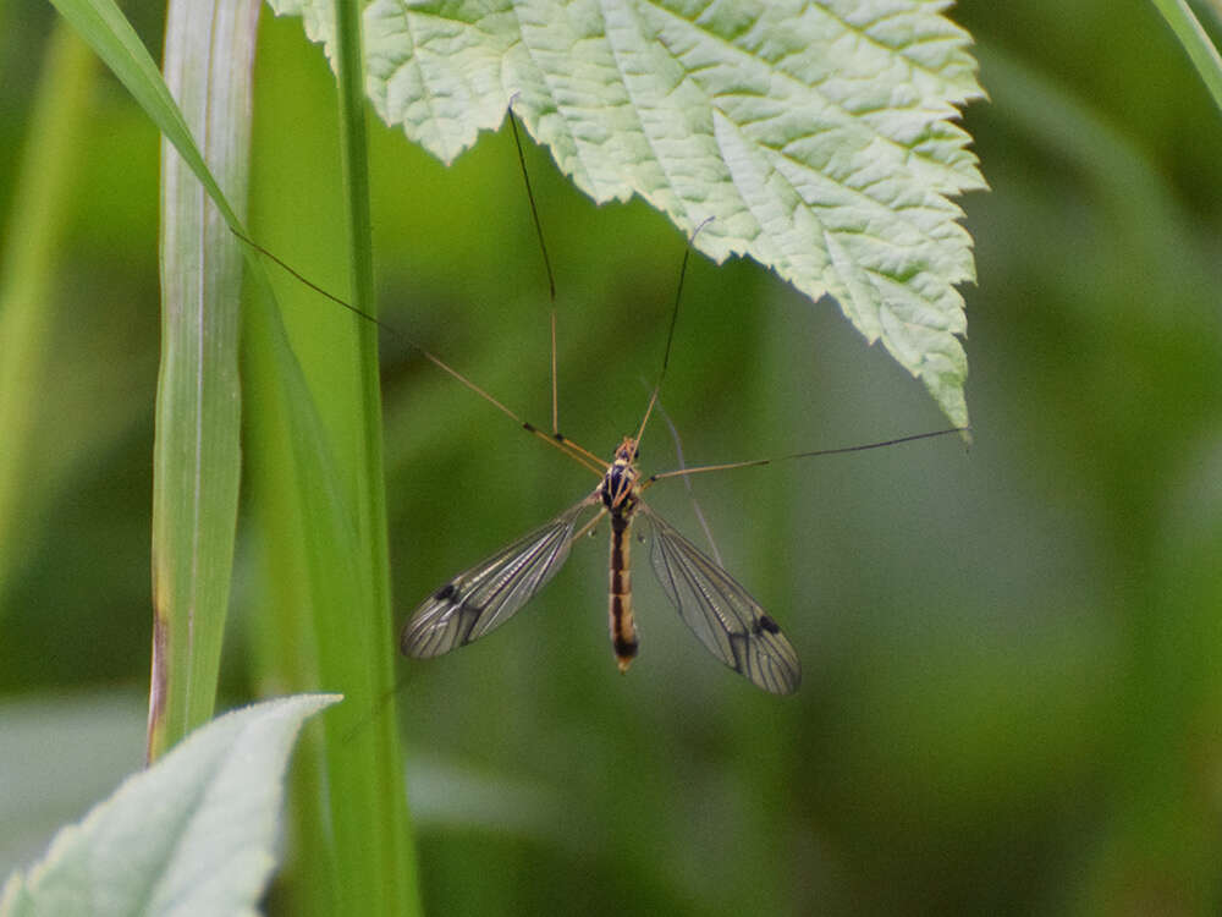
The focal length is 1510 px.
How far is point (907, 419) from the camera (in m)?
0.111
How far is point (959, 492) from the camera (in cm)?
11.4
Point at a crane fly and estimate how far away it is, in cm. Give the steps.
Pixel: (622, 508)
Opposite edges: (246, 239), (798, 679)
Apparent size = √((798 − 246)² + (679 − 239)²) = 706 px
True size ≈ 4.6 cm
Distance = focal length × true size / apparent size = 1510 × 4.6 / 706 = 9.8 cm
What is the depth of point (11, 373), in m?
0.087
